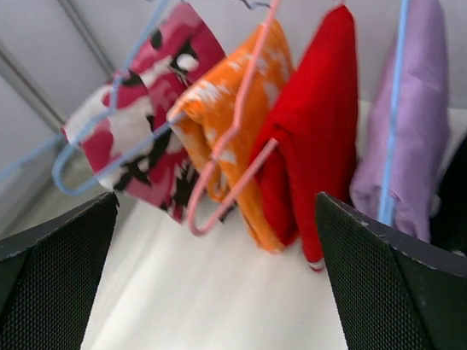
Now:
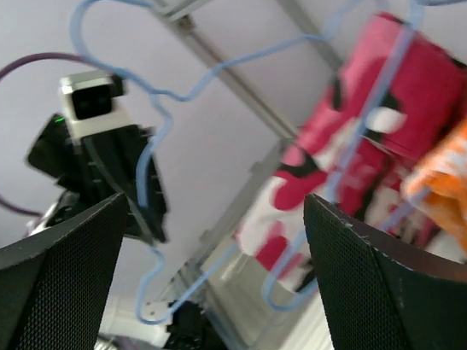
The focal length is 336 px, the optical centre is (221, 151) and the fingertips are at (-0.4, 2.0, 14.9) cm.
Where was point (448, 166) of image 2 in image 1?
[196, 95]
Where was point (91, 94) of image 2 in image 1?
out of view
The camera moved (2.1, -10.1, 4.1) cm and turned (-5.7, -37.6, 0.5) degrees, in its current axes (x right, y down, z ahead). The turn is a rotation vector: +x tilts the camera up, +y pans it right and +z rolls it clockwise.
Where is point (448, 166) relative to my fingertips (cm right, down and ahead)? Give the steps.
In image 1: (196, 95)
Lens distortion: small
Without the rotation = (196, 95) rotated by (5.7, 37.6, -0.5) degrees = (444, 43)
Disparity in y = 43 - 166 = -123 px
Pixels from centre = 43 - 151 = -108 px
Depth = (focal length * move down - pixels from centre * move ahead) / disparity = (336 * (-10.1) - (-108) * 4.1) / (-123) = (-3393.6 - (-442.8)) / (-123) = -2950.8 / (-123) = 24.0 cm
Right of the camera ~ 16.4 cm
Down from the camera ~ 1.1 cm
Offset = (right, down, depth) - fingertips = (16.4, 1.1, 24.0) - (-0.4, 2.0, 14.9) = (16.8, -0.9, 9.1) cm
If I closed now, would that point be between the fingertips? no
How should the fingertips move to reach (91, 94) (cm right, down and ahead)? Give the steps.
In image 1: out of view, so can't triangulate
Estimated depth ~ 31.7 cm
Right of the camera = (x - centre x) * depth / focal length = (91 - 221) * 31.7 / 336 = -12.3 cm
Down from the camera = (y - centre y) * depth / focal length = (94 - 151) * 31.7 / 336 = -5.4 cm
Offset = (right, down, depth) - fingertips = (-12.3, -5.4, 31.7) - (-0.4, 2.0, 14.9) = (-11.9, -7.4, 16.8) cm
If I closed now, would that point be between the fingertips? no
